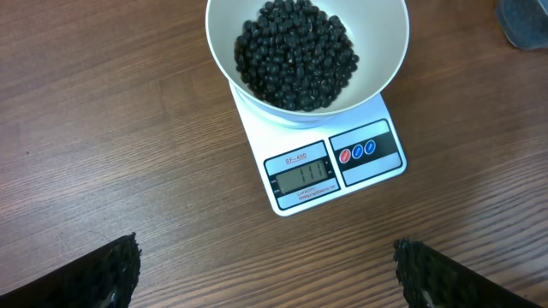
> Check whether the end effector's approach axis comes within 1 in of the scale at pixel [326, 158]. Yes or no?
no
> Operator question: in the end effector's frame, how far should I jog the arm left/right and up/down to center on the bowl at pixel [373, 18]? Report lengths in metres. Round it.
0.09 m right, 0.07 m up
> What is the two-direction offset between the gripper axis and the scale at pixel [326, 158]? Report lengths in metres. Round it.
0.05 m right, 0.06 m down
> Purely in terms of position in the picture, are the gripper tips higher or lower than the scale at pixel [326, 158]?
lower
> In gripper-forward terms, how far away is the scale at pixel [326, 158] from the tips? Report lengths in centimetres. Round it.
about 19 cm
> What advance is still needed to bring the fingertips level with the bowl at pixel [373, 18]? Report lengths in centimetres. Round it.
about 23 cm
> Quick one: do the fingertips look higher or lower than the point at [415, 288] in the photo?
higher
